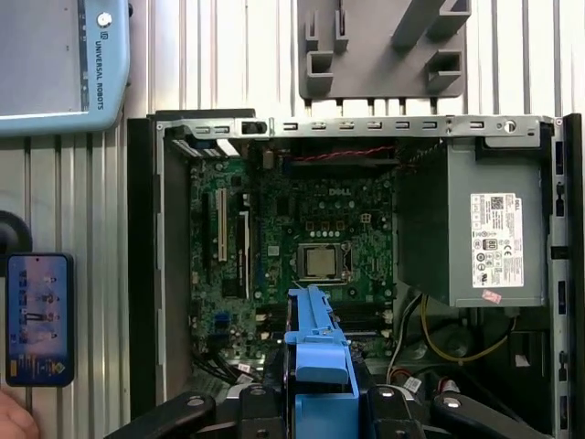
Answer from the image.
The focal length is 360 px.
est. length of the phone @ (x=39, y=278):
165 millimetres
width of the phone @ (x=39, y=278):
82 millimetres
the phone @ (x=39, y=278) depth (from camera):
441 millimetres
